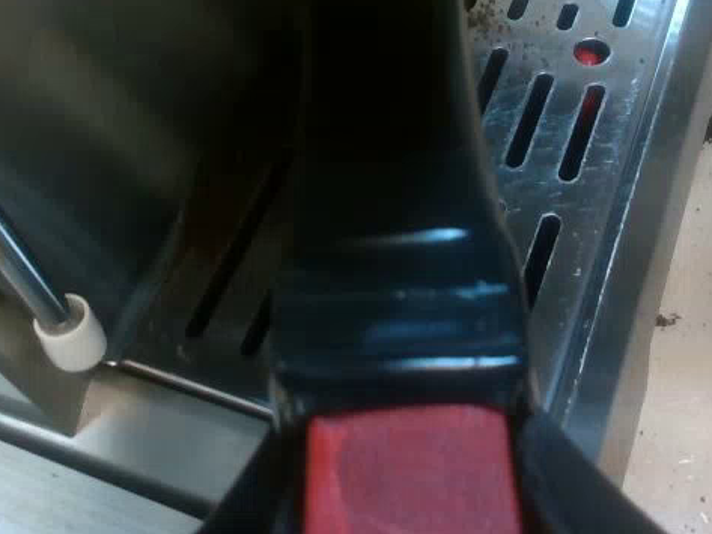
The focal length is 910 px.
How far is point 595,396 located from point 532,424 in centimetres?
12.6

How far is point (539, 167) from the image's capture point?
26.0cm

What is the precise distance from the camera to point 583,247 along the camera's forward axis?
245 mm

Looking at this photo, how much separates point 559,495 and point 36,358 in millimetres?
154

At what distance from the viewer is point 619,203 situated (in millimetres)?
252

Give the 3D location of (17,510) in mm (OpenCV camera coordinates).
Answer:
(-83, 60, 227)

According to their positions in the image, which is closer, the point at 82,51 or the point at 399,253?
the point at 399,253

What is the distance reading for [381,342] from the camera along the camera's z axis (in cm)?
9.2

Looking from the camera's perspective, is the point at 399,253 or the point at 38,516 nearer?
the point at 399,253

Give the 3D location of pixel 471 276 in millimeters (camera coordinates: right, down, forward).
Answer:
(12, 1, 97)

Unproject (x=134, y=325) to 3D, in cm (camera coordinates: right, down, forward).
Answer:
(-5.9, 1.6, 24.3)

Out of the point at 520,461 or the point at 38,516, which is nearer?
the point at 520,461

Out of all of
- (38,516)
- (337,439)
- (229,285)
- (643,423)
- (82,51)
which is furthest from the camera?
(643,423)

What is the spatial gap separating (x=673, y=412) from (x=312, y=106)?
0.20 metres

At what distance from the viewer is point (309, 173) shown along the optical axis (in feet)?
0.34

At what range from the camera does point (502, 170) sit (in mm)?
260

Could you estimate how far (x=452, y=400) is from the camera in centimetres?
9.2

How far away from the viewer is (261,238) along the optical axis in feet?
0.84

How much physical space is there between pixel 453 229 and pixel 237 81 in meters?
0.19

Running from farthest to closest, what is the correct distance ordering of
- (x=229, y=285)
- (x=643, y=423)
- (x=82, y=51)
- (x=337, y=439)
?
(x=643, y=423) > (x=229, y=285) > (x=82, y=51) > (x=337, y=439)

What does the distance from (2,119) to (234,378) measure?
0.289 ft

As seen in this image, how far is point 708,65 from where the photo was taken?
0.921 feet

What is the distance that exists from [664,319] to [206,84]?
0.16m
